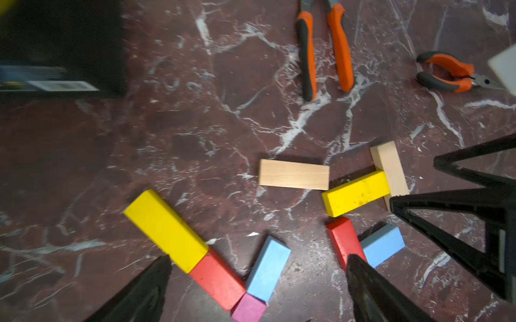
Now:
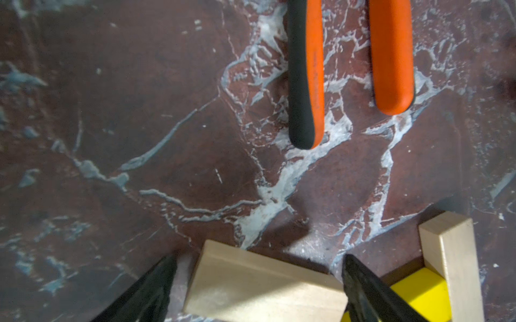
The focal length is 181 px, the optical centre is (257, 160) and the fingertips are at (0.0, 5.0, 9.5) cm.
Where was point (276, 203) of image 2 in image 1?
[297, 128]
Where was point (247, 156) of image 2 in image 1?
[285, 107]
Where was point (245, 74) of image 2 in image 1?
[283, 74]
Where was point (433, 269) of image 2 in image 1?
[379, 169]
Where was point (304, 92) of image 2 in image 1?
[308, 79]
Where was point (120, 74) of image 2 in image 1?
[238, 73]
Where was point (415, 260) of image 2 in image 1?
[370, 167]
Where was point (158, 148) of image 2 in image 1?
[251, 101]
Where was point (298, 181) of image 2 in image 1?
[307, 120]
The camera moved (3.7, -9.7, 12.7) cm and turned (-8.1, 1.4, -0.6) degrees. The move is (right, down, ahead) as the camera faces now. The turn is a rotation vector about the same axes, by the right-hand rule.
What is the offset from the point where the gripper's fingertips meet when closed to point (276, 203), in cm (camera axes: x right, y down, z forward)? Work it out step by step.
Same point in image 1: (297, 128)
Lens distortion: small, but non-square pixels can throw off triangulation
Depth by eye: about 10.8 cm
Right of the camera: about 1.1 cm
Down from the camera: about 2.4 cm
Offset = (right, down, depth) - fingertips = (1.1, 2.4, 10.8) - (0.0, 5.0, 9.5) = (1.1, -2.6, 1.3) cm
If I closed now, would that point be between the fingertips? no
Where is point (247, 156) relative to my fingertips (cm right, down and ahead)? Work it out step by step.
Same point in image 1: (285, 107)
Lens distortion: small, but non-square pixels can throw off triangulation
Depth by eye: about 10.2 cm
Right of the camera = (x - centre x) * depth / focal length = (247 - 257) * 10.2 / 181 = -0.6 cm
Down from the camera = (y - centre y) * depth / focal length = (156 - 160) * 10.2 / 181 = -0.2 cm
Offset = (right, down, depth) - fingertips = (-0.6, -0.2, 10.2) - (0.0, 5.0, 9.5) = (-0.6, -5.2, 0.7) cm
If I closed now, would that point be between the fingertips? no
